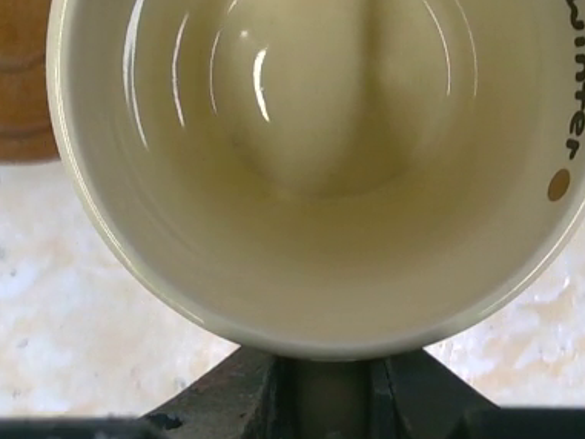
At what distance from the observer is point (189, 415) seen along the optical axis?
76 millimetres

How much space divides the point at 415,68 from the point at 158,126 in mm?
55

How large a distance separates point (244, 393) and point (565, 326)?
0.706ft

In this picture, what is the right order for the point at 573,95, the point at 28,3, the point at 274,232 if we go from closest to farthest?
the point at 573,95 < the point at 274,232 < the point at 28,3

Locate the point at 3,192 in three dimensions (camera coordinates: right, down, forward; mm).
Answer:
(-114, -11, 250)

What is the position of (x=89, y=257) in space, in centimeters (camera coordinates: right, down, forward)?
(-8.2, 1.5, 25.3)

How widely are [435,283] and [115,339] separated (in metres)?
0.189

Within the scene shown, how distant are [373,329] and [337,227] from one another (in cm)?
3.4

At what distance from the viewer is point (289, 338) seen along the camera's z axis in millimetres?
95

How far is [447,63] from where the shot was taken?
125mm

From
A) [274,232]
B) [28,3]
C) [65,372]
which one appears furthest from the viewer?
[65,372]

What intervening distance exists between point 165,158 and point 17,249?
16.7 cm

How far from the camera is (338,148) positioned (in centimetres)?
13.4

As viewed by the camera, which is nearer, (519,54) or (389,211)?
(519,54)

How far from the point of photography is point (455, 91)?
125 mm

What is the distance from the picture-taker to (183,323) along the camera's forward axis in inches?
10.09

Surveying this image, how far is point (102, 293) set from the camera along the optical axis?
25.5 centimetres

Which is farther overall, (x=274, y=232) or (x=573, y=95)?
(x=274, y=232)

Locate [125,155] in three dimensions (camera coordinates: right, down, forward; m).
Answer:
(-0.027, -0.010, 0.101)

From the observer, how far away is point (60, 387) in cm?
25.9

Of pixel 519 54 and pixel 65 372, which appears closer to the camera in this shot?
pixel 519 54

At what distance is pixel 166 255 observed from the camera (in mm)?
96

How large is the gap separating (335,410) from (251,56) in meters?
0.075
